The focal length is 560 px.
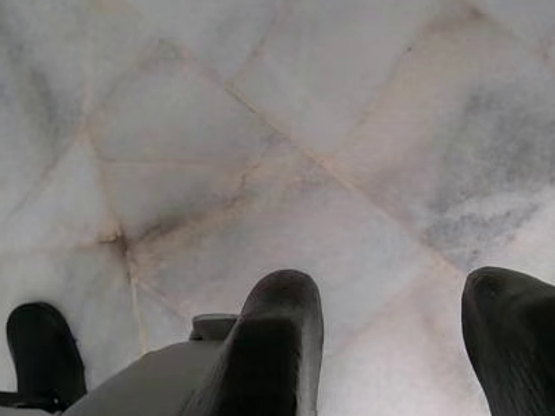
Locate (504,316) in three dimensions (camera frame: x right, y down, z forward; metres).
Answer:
(0.032, 0.015, 0.075)

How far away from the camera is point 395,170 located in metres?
0.642

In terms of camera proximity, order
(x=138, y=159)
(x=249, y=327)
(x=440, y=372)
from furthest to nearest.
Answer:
(x=138, y=159) → (x=440, y=372) → (x=249, y=327)

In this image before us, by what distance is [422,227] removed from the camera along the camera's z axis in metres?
0.632

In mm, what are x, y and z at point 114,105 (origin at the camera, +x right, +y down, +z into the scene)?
(-190, -120, 694)

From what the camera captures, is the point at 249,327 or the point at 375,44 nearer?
the point at 249,327

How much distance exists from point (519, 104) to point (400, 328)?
0.296 m

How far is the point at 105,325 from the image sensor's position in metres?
0.667

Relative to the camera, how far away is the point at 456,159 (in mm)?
635

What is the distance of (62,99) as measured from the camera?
703mm

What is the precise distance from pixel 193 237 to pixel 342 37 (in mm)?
292

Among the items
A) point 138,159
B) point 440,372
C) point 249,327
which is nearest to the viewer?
point 249,327

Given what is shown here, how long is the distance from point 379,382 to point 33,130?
1.659ft

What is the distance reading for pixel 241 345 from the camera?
0.068 meters

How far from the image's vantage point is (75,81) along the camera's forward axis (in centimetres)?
70.3

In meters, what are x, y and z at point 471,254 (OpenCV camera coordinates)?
(0.224, 0.053, 0.622)

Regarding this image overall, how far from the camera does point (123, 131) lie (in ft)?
2.260

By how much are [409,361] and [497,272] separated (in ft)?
1.850

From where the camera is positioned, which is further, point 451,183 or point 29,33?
point 29,33

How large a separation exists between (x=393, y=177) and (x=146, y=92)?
30.8 cm

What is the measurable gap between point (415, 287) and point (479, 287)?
0.557 metres

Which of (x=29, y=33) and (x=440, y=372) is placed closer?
(x=440, y=372)

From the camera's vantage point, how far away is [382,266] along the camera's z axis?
0.634 metres
